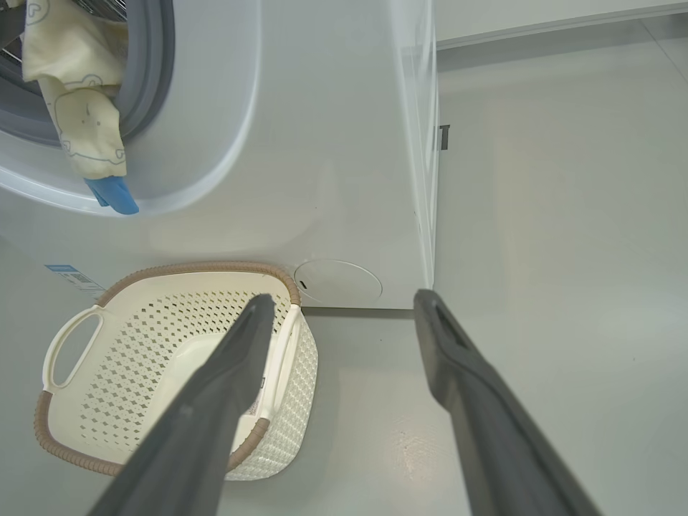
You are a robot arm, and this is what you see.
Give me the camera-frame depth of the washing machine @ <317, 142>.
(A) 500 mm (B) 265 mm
(B) 265 mm

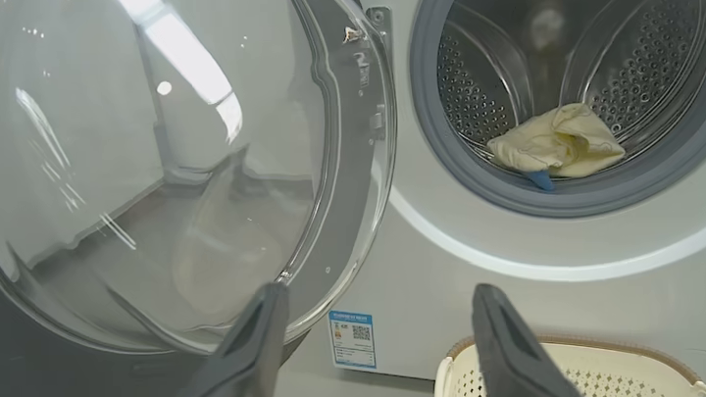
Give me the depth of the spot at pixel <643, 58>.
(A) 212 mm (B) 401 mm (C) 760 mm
(C) 760 mm

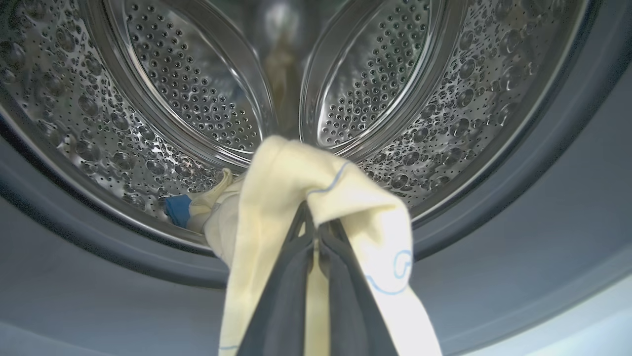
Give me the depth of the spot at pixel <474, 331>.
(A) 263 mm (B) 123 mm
(B) 123 mm

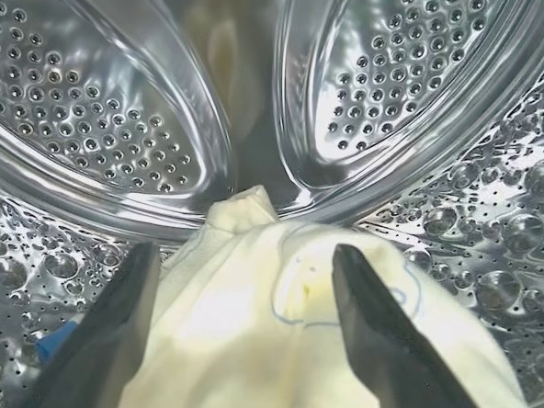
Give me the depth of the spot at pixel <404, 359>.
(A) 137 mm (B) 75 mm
(B) 75 mm

